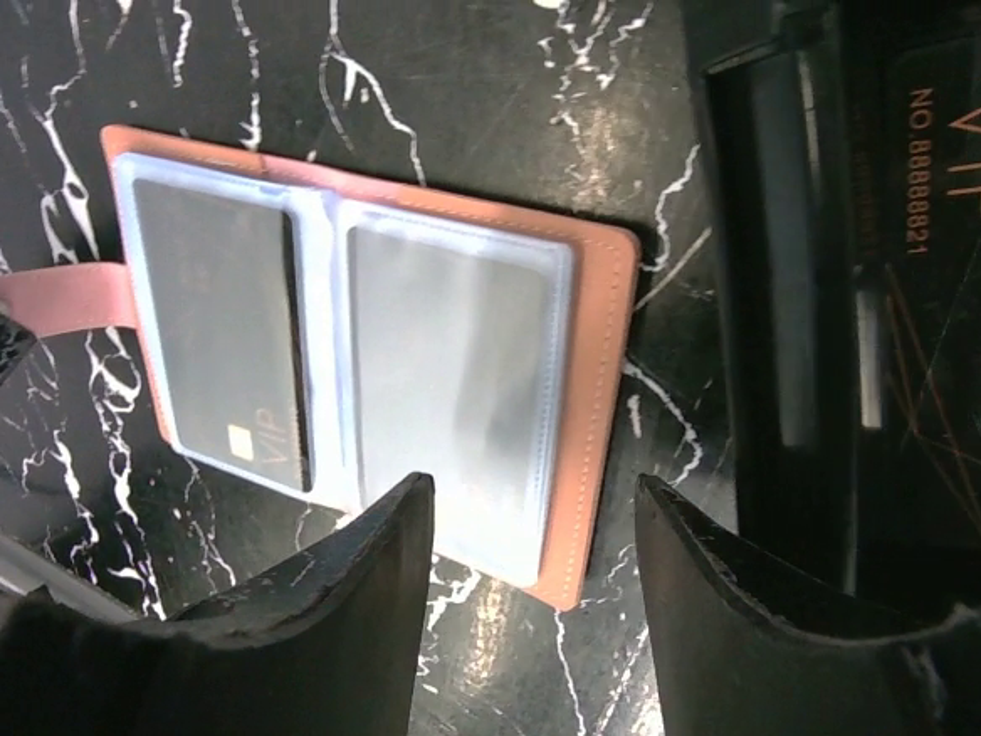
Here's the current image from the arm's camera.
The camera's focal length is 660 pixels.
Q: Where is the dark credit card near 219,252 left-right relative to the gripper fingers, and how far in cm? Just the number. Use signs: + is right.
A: -8.5
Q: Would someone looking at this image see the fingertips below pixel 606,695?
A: no
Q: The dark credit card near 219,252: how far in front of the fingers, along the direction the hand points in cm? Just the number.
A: 6.3
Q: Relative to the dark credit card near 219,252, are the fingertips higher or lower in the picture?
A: lower
